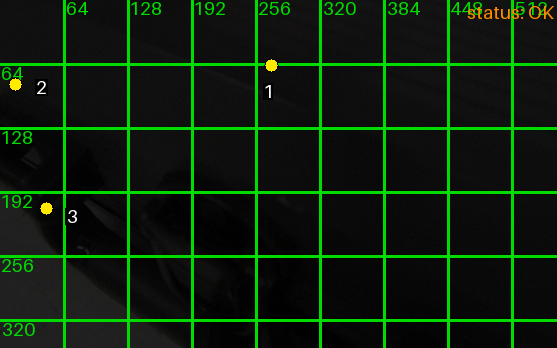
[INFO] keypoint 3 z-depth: 0.087 m.
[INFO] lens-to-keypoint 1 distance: 0.060 m.
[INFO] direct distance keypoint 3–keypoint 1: 0.070 m.
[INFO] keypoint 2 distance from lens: 0.079 m.
